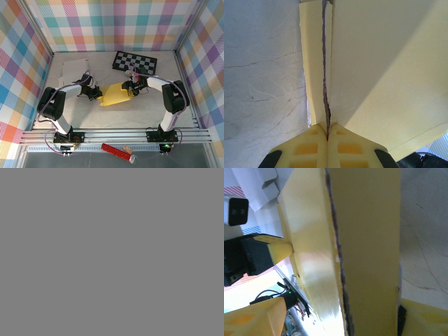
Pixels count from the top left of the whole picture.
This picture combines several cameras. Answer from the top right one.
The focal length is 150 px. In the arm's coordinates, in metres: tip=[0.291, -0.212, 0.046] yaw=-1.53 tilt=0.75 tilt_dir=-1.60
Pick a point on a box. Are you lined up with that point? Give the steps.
Box: pixel (380, 63)
Spot straight below the gripper: (312, 121)
Gap right in the image ≈ 0.059 m
Gap up in the image ≈ 0.031 m
Image right, in the arm's axes = (cos(yaw), sin(yaw)) = (cos(-1.53), sin(-1.53)) = (0.041, -0.999)
Image up, in the arm's axes = (-sin(yaw), cos(yaw)) = (0.999, 0.041)
Move = gap right × image right + gap up × image up = 0.059 × (0.041, -0.999) + 0.031 × (0.999, 0.041) = (0.033, -0.058) m
New position = tip + move = (0.291, -0.212) + (0.033, -0.058) = (0.324, -0.270) m
Distance to move = √(0.033² + (-0.058)²) = 0.067 m
Lined up (within 0.02 m)? 0.067 ≥ 0.02, so no
